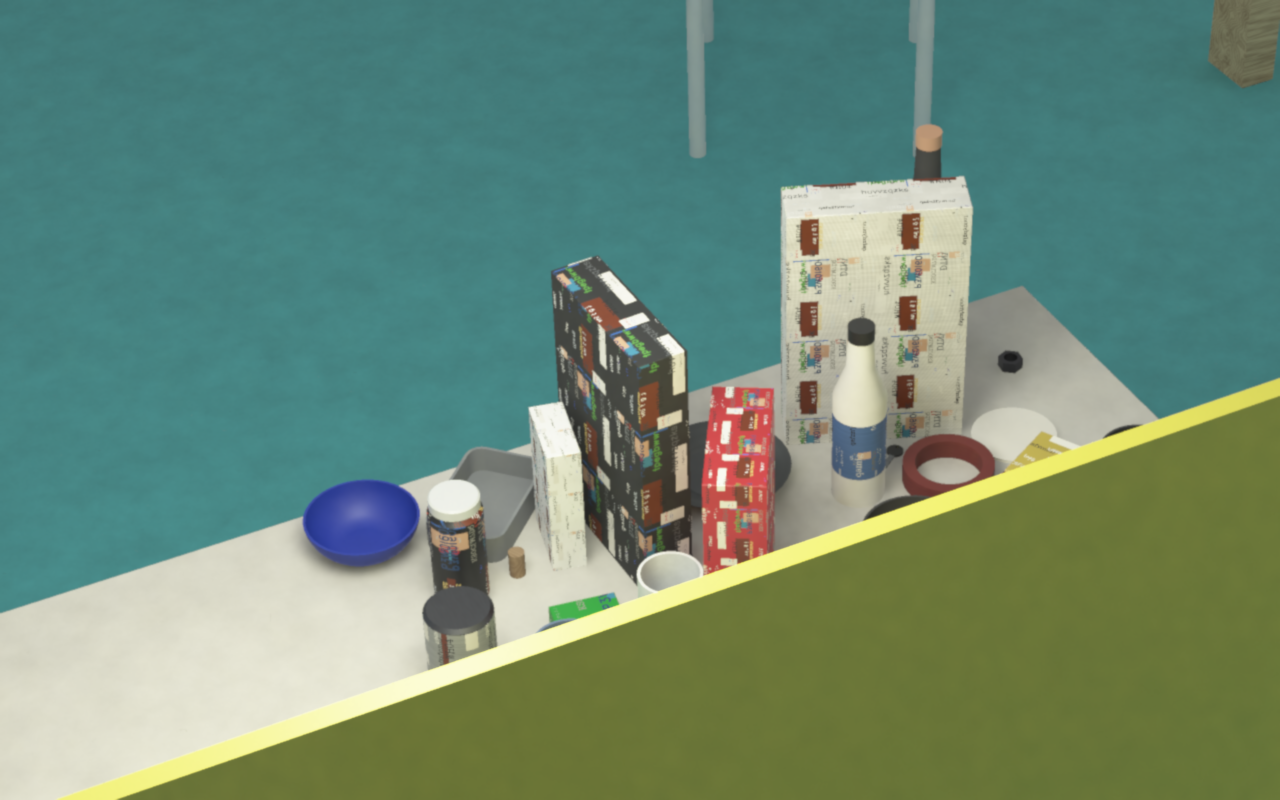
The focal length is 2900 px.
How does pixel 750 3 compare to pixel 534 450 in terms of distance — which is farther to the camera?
pixel 750 3

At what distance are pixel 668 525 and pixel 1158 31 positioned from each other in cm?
245.8

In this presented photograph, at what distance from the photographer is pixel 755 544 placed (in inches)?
117.54

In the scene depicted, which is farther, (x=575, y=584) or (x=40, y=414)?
(x=40, y=414)

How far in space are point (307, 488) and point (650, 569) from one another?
1.314m

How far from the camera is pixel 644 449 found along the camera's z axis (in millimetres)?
3007

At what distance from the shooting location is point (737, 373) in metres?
4.467

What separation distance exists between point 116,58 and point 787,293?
94.29 inches

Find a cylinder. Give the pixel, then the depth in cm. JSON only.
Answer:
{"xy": [516, 562], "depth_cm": 315.1}

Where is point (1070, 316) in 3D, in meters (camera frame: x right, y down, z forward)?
(0.676, -0.131, 4.558)

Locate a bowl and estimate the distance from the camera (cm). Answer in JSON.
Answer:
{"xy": [361, 521], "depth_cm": 324.1}

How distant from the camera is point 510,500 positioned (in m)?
3.266

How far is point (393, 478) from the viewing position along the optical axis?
14.077ft

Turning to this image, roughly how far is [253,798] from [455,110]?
3014 mm

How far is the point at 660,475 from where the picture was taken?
9.973 feet

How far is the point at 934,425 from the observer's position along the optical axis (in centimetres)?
332.9

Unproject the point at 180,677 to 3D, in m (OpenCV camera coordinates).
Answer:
(-0.484, 0.292, 3.057)

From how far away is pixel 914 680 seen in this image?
2.453 meters

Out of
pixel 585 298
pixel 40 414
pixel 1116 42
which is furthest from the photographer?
pixel 1116 42
